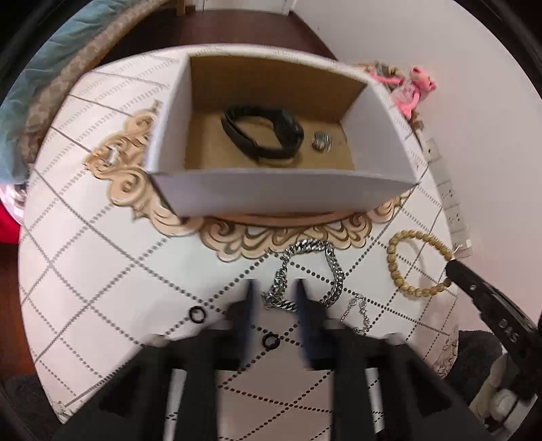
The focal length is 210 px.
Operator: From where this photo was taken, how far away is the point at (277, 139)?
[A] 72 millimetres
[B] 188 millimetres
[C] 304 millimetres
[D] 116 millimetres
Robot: B
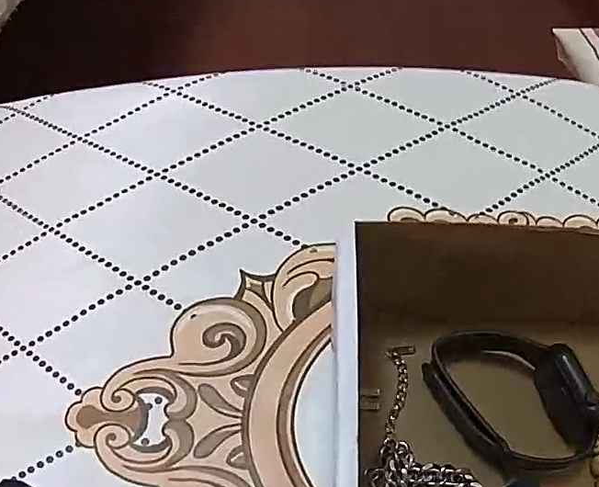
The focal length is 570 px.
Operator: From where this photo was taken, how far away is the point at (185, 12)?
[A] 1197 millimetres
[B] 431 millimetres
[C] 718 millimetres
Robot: A
